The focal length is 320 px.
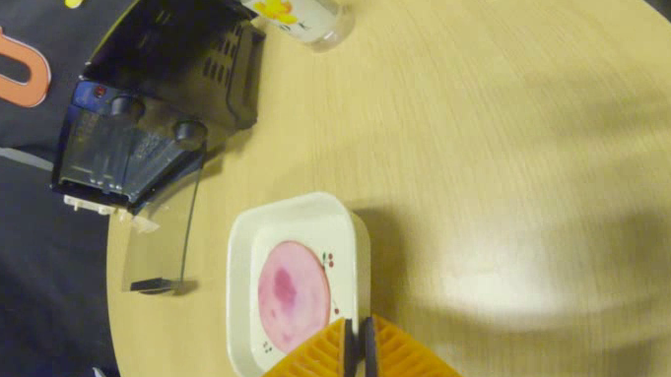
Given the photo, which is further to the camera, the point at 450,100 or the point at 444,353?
the point at 450,100

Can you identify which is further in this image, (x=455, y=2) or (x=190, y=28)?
(x=190, y=28)

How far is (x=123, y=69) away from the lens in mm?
229

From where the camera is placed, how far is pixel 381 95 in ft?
0.81

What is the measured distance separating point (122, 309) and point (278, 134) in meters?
0.64

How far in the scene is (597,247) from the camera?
0.12 meters

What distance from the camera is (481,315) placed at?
0.15 m

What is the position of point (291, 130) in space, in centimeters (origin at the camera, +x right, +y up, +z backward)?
(-4.5, 6.6, -30.8)

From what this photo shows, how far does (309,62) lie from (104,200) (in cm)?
44.4

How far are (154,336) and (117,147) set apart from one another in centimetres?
39.2

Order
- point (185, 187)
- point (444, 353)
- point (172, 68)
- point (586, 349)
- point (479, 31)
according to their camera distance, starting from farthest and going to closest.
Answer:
point (185, 187) > point (172, 68) > point (479, 31) > point (444, 353) > point (586, 349)

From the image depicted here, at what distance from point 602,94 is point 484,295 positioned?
0.16 meters

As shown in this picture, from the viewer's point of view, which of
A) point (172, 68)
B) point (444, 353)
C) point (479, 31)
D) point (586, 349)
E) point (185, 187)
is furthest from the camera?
point (185, 187)

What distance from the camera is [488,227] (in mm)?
168

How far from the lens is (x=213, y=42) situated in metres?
0.33

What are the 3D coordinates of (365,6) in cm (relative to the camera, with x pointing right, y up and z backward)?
(3.0, 23.5, -30.2)

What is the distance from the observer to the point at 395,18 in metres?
0.27

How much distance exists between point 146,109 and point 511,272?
0.34 meters

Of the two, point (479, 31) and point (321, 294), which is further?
point (479, 31)

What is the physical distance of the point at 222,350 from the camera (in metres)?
0.29

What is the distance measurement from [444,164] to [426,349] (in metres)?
0.13

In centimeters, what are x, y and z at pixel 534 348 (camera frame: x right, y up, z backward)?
(10.8, -10.0, -12.6)

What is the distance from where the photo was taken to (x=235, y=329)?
205 mm
